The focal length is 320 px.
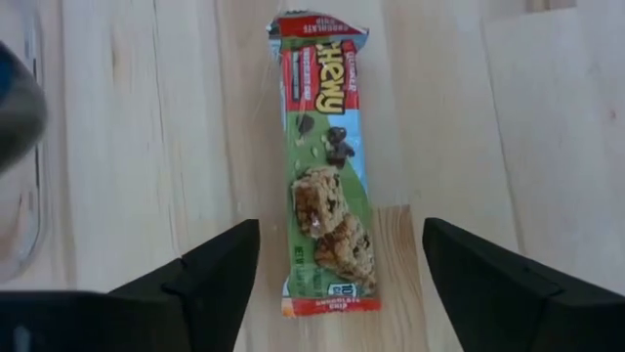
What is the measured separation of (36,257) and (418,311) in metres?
0.17

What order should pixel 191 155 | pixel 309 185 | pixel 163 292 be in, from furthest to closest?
pixel 191 155, pixel 309 185, pixel 163 292

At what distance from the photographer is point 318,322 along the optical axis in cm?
13.6

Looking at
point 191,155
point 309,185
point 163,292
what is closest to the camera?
point 163,292

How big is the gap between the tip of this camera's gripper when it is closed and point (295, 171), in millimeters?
33

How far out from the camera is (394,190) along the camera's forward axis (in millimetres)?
138

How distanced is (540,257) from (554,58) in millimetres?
87

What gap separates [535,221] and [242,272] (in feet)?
0.40

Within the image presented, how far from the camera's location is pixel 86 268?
14.3 cm

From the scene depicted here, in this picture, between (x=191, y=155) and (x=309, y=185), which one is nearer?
(x=309, y=185)

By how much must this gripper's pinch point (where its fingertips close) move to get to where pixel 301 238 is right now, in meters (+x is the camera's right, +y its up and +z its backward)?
(-0.015, -0.004, -0.014)

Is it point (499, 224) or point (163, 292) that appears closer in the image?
point (163, 292)

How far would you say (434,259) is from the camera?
0.320 feet

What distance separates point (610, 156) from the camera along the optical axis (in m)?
0.13

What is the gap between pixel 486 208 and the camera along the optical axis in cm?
13.5

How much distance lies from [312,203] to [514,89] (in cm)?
10.2

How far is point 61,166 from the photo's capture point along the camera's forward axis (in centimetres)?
14.7

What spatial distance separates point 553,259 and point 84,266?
0.677ft

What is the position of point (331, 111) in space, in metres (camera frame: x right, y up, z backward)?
(0.007, 0.027, -0.128)

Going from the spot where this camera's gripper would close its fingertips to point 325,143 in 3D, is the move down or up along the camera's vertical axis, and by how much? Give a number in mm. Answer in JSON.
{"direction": "up", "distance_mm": 33}

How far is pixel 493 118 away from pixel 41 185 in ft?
0.69

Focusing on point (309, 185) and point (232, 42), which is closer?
point (309, 185)

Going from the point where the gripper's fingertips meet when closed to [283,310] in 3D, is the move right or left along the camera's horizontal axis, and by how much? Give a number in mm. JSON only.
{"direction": "left", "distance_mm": 22}

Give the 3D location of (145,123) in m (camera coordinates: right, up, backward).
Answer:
(-0.079, 0.026, -0.147)

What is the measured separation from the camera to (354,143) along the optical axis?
0.418ft

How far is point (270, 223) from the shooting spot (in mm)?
140

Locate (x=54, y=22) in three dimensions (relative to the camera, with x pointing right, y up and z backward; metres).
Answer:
(-0.127, 0.077, -0.153)
